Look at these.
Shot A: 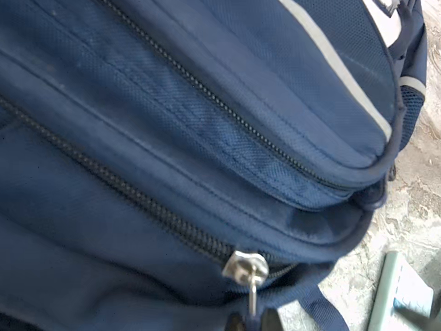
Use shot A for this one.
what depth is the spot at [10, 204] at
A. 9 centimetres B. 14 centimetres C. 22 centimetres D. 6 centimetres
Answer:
A
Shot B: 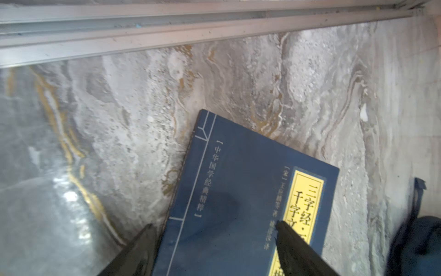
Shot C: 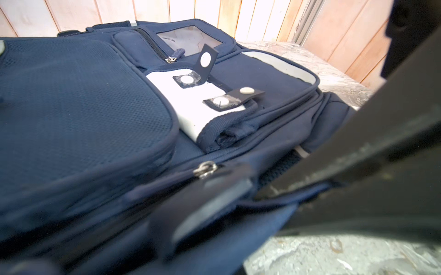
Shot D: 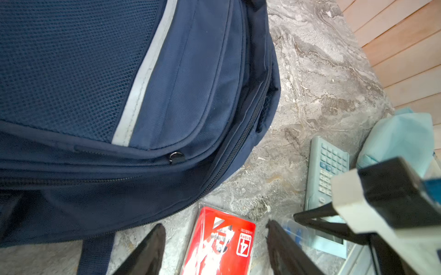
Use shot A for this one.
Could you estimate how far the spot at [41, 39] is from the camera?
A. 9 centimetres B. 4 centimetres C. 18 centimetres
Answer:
A
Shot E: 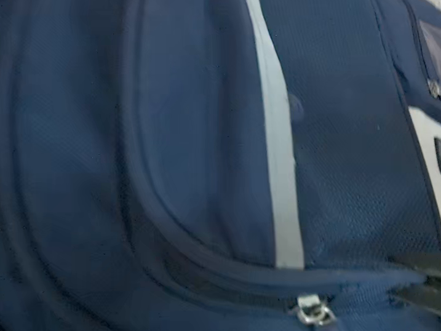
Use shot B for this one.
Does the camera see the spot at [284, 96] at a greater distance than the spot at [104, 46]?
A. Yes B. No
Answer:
A
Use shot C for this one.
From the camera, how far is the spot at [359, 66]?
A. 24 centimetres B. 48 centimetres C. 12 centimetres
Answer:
B
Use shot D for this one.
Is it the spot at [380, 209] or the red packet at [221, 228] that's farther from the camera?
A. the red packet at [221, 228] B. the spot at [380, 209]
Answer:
A
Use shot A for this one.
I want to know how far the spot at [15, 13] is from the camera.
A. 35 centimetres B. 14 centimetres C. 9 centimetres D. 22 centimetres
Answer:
C
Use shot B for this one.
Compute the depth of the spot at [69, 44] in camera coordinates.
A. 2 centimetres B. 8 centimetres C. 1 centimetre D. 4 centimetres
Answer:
B
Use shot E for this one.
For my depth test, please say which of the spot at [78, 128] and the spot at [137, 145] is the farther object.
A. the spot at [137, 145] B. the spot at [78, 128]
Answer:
B
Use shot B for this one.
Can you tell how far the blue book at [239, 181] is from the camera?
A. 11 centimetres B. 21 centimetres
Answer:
A
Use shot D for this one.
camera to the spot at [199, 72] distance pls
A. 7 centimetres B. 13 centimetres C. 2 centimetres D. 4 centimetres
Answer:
B
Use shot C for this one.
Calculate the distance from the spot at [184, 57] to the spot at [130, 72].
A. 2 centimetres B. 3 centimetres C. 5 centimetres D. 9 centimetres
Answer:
D
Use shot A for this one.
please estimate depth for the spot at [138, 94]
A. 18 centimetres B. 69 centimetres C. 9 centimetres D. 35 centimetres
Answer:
C
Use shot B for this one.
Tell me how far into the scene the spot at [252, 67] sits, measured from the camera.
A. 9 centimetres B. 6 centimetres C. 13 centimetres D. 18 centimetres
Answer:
C
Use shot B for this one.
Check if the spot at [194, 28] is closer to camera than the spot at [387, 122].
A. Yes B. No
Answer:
A
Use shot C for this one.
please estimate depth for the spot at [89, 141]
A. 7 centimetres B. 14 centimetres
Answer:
A
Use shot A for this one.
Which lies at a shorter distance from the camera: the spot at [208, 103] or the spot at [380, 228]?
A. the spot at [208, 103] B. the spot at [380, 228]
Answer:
A
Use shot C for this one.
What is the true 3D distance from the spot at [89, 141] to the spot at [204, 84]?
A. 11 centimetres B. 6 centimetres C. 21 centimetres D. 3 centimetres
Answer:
A
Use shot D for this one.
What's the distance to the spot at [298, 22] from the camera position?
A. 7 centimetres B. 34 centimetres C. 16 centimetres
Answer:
B
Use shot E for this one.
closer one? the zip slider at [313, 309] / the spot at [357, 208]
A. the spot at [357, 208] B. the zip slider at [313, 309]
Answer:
B
